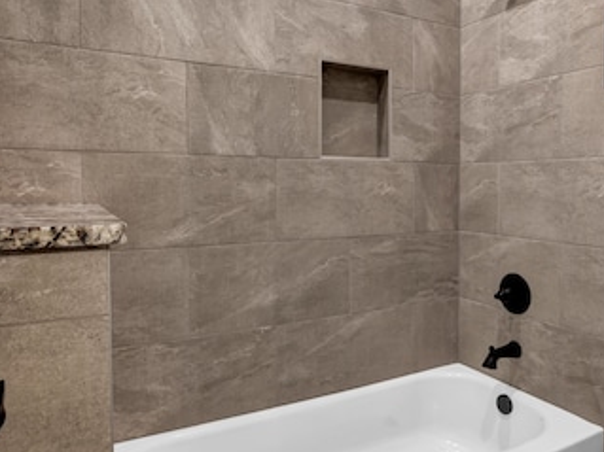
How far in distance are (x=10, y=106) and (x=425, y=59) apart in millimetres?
1506

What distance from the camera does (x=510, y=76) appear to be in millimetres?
1970

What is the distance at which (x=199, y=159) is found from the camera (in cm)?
183

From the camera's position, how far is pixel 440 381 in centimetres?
226

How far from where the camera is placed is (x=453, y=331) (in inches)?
92.9

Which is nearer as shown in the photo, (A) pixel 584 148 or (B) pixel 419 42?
(A) pixel 584 148

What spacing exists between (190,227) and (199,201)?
0.09 metres

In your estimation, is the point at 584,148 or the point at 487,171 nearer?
the point at 584,148

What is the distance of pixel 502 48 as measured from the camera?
6.54 feet

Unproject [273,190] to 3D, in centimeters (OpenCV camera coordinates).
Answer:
(-9, -14, 195)

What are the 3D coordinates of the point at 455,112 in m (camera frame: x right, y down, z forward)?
(0.69, -0.51, 2.23)

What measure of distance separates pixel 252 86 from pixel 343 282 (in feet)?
2.73

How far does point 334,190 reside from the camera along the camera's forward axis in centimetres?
204

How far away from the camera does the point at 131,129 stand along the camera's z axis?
5.70 ft

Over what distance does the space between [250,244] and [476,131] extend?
107 cm

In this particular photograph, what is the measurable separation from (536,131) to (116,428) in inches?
69.9

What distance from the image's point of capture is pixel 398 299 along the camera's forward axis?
7.25ft

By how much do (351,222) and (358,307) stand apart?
13.7 inches

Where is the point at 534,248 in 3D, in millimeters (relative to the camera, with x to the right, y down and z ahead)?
(903, 86, 1926)

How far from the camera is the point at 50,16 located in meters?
1.61

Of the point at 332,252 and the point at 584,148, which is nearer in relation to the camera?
the point at 584,148
